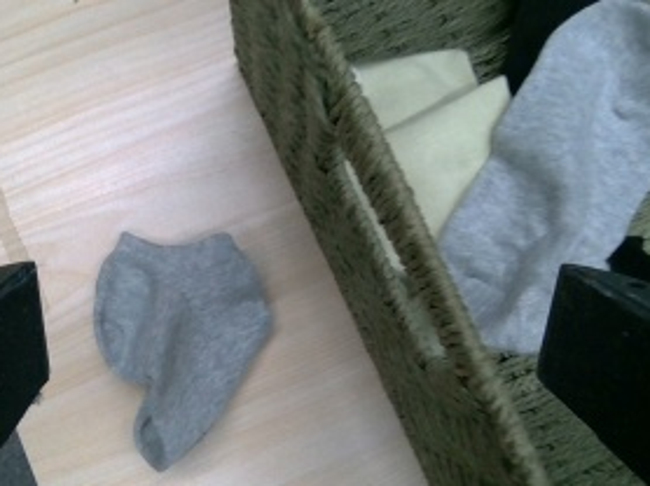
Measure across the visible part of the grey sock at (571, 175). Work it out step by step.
Physical size: about 6.9 cm
Edges: (493, 131), (635, 212)
Size in the image = sqrt((635 - 493)^2 + (212 - 131)^2) = 163 px
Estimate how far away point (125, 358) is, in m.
0.24
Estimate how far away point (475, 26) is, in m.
0.26
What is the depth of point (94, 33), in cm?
26.4
